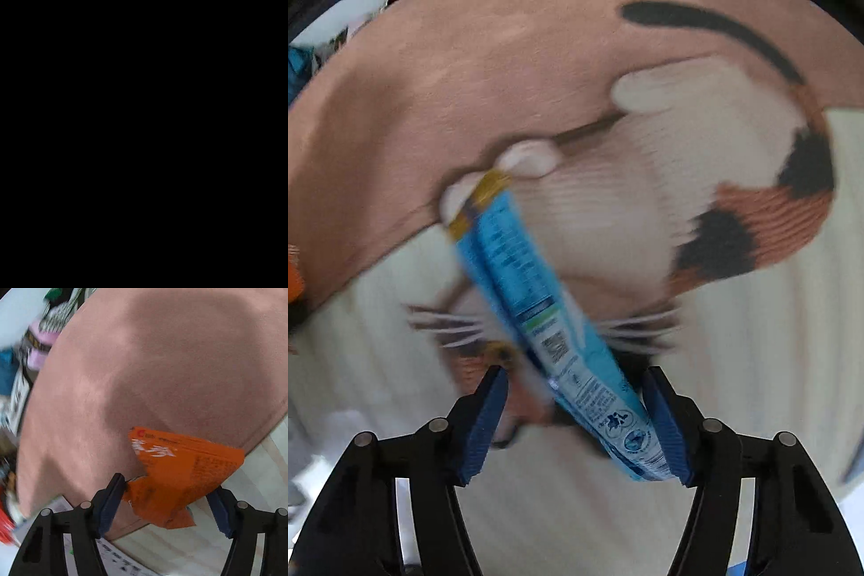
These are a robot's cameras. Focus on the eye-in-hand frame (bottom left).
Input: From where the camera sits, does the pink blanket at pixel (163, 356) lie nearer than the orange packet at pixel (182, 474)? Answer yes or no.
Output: no
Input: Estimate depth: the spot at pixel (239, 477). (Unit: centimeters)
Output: around 9.9 centimeters
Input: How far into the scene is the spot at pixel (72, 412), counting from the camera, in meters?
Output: around 0.144 meters
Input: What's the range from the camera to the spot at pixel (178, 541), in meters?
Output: around 0.135 meters
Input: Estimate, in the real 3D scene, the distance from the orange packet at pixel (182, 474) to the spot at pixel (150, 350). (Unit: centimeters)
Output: around 9.5 centimeters
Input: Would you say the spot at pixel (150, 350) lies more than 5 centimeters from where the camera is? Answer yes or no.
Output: yes
